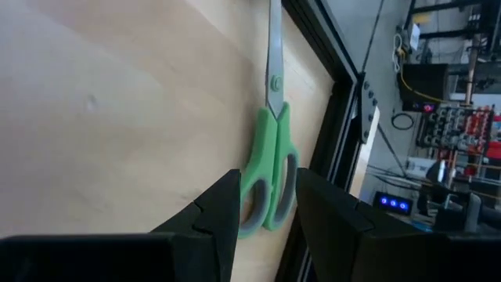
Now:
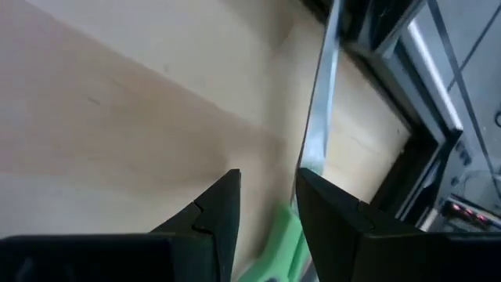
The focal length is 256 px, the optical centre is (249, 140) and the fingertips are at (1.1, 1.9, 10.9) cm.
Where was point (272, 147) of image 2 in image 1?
[245, 64]
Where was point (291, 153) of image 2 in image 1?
[259, 73]
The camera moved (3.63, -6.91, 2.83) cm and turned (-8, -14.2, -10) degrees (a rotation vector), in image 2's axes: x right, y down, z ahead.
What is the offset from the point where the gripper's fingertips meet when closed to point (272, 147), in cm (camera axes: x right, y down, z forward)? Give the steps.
In image 1: (245, 64)
Lens distortion: small
With the camera's turn undone = (245, 64) rotated by (8, 14.2, 10) degrees = (329, 26)
Parallax in y = 26 - 147 = -121 px
Pixels from centre = 26 - 140 = -114 px
Depth = (focal length · move down - pixels from centre · move ahead) / parallax = (256 · (-6.91) - (-114) · 2.83) / (-121) = (-1768.96 - (-322.62)) / (-121) = -1446.34 / (-121) = 12.0 cm
Right of the camera = (x - centre x) · depth / focal length = (272 - 249) · 12.0 / 256 = 1.1 cm
Down from the camera = (y - centre y) · depth / focal length = (147 - 140) · 12.0 / 256 = 0.3 cm
From the fingertips = (right, down, depth) - fingertips = (1.1, 0.3, 12.0) - (1.1, 1.9, 10.9) = (0.0, -1.6, 1.1) cm
Between the fingers? no
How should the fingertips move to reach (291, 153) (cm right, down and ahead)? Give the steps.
In image 1: (259, 73)
Lens distortion: small
With the camera's turn undone = (259, 73) rotated by (8, 14.2, 10) degrees = (343, 38)
Parallax in y = 38 - 153 = -115 px
Pixels from centre = 38 - 140 = -102 px
Depth = (focal length · move down - pixels from centre · move ahead) / parallax = (256 · (-6.91) - (-102) · 2.83) / (-115) = (-1768.96 - (-288.66)) / (-115) = -1480.3 / (-115) = 12.9 cm
Right of the camera = (x - centre x) · depth / focal length = (291 - 249) · 12.9 / 256 = 2.1 cm
Down from the camera = (y - centre y) · depth / focal length = (153 - 140) · 12.9 / 256 = 0.7 cm
From the fingertips = (right, down, depth) - fingertips = (2.1, 0.7, 12.9) - (1.1, 1.9, 10.9) = (1.0, -1.2, 2.0) cm
Between the fingers? no
